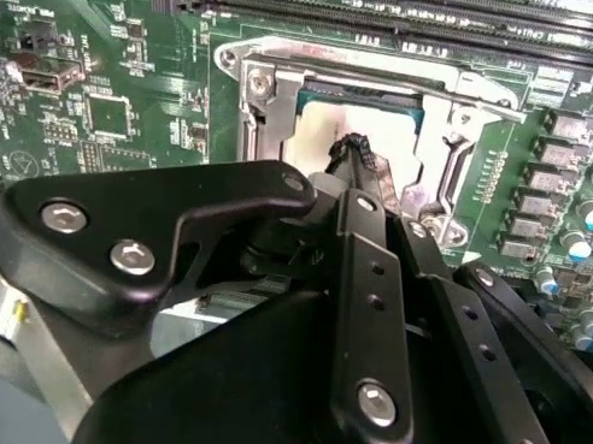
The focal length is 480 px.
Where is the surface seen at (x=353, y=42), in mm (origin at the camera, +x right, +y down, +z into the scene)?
(19, -58, 151)

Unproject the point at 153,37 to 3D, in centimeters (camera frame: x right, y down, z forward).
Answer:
(-4.9, -6.3, 16.4)

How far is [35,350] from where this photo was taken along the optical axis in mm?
75

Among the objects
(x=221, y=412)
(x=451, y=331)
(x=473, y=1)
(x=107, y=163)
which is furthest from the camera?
(x=107, y=163)

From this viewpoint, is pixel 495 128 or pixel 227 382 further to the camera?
pixel 495 128

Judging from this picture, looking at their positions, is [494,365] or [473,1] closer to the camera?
[494,365]

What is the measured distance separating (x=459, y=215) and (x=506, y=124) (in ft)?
0.133

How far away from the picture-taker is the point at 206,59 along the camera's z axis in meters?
0.165

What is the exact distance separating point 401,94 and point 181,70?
7.8 cm

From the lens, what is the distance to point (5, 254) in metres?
0.074

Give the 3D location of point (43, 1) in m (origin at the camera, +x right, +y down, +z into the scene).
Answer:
(-0.086, -0.075, 0.163)

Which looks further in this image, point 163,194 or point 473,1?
point 473,1

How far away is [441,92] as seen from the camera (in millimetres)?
154

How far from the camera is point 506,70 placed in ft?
0.491

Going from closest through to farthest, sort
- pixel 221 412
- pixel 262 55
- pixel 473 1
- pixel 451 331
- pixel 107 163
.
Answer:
pixel 221 412, pixel 451 331, pixel 473 1, pixel 262 55, pixel 107 163

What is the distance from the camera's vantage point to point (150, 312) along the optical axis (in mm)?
75

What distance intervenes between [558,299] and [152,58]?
18.8 centimetres

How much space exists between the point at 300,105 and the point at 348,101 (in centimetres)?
1.7

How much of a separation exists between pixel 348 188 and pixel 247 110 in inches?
2.09

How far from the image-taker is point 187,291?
0.332 feet

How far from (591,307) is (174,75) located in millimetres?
196

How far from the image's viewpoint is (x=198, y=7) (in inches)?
5.63

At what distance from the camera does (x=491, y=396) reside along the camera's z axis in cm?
7.4
